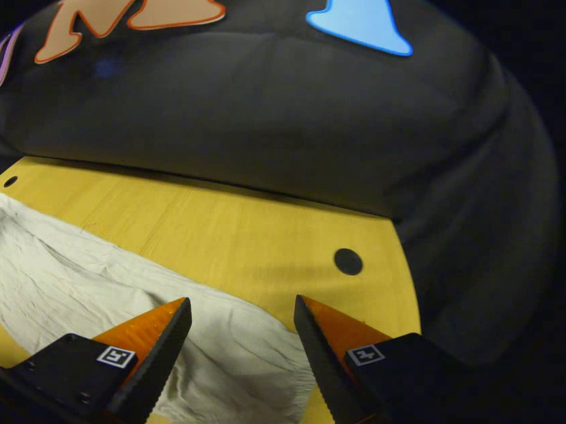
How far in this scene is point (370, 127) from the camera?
0.26 meters

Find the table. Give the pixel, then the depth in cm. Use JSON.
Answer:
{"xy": [228, 228], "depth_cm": 31.0}

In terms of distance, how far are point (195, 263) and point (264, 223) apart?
12.9cm

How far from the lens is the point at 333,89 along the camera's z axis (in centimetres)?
21.9

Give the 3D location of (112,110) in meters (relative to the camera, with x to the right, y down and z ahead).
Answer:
(-0.243, -0.178, 0.212)

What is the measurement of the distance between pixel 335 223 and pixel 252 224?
150mm

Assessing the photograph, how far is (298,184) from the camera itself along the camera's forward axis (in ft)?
1.15

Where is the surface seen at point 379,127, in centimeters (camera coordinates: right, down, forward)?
(14.0, -13.0, 25.8)

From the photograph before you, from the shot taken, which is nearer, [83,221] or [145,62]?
[145,62]

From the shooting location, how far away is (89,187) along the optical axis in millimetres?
286

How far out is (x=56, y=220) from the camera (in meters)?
0.21

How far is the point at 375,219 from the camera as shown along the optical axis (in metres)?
0.41

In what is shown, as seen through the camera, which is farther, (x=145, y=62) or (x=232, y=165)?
(x=232, y=165)

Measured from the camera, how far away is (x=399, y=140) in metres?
0.27

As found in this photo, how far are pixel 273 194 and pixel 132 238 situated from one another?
10.15 inches

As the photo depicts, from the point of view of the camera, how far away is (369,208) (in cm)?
39.2

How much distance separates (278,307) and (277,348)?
60 mm

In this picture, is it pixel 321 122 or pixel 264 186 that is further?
pixel 264 186

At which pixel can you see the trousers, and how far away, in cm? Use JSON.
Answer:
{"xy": [79, 268], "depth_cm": 16.8}
